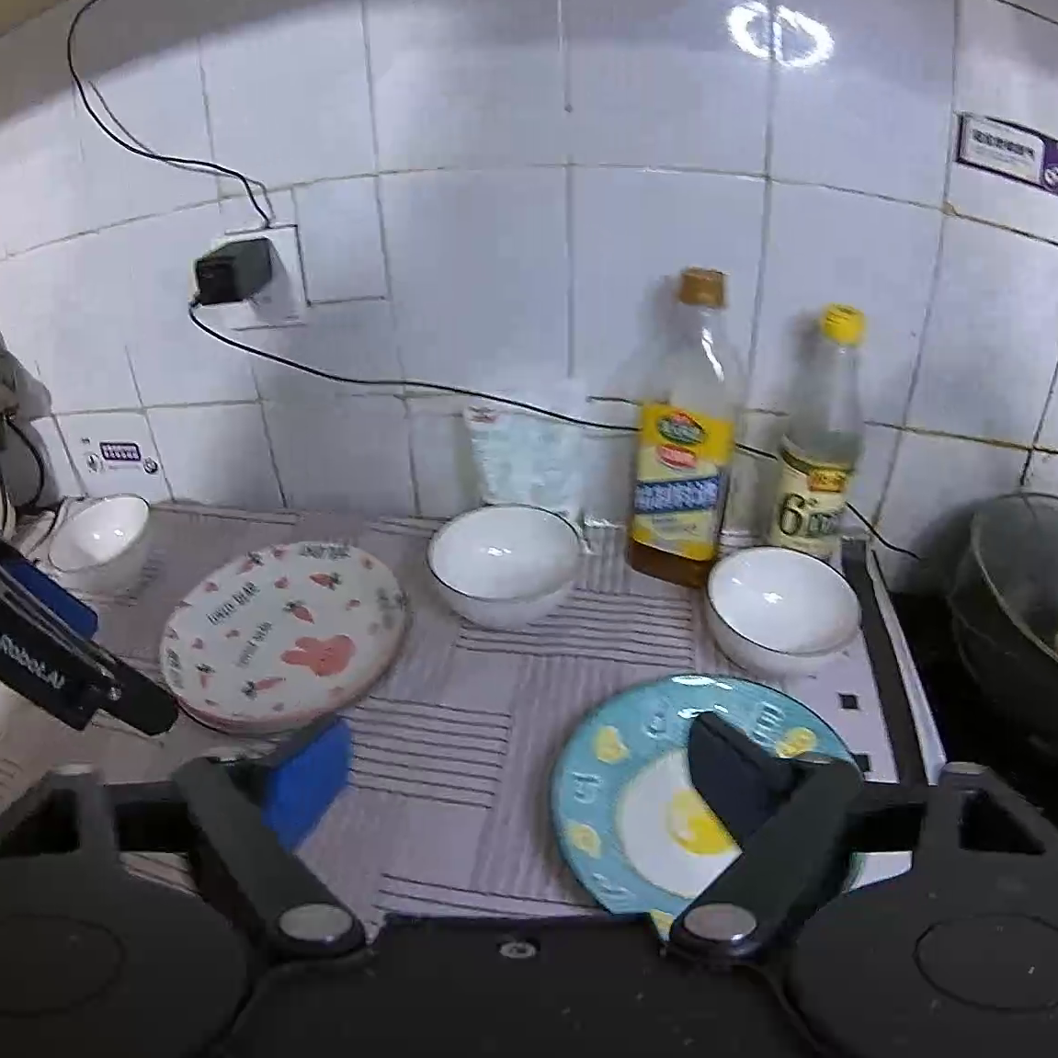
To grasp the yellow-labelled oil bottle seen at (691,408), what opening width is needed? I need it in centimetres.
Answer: About 7.3 cm
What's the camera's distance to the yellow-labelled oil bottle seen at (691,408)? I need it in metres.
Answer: About 0.480 m
